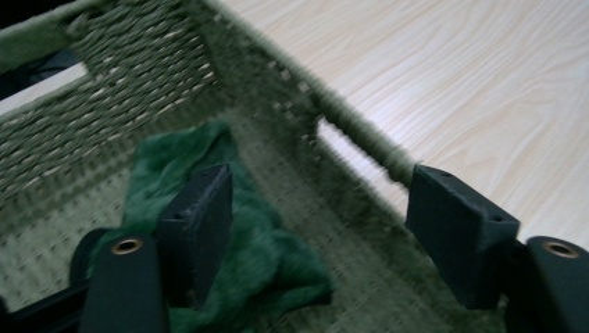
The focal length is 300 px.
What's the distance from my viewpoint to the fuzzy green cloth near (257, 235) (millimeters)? About 161 millimeters.
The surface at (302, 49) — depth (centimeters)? Its depth is about 33.3 centimeters.
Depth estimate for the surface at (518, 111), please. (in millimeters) 285 millimeters.
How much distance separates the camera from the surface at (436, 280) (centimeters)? Somewhere near 17.7 centimeters.
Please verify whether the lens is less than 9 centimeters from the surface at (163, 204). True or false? False
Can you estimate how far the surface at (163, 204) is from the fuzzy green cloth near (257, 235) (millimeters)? About 73 millimeters apart.
